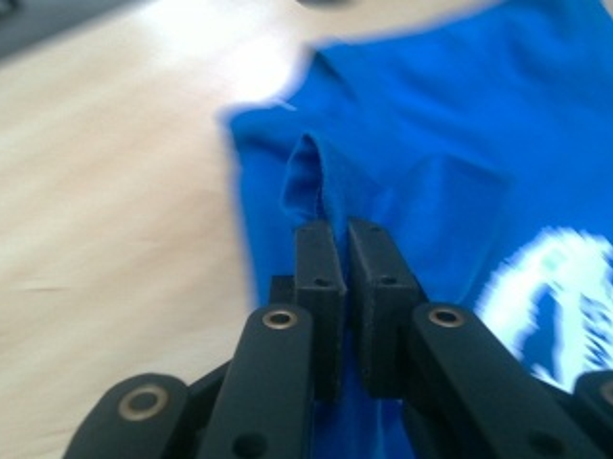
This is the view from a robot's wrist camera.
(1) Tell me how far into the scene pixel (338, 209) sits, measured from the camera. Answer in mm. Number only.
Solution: 146
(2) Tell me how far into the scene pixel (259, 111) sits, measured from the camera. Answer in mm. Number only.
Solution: 204
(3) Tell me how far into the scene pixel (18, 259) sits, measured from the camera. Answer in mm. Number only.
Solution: 173
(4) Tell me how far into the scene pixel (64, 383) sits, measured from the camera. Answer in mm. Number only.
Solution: 144
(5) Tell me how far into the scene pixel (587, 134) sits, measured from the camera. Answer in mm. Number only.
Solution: 197
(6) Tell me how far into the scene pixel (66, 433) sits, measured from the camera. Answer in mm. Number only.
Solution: 135
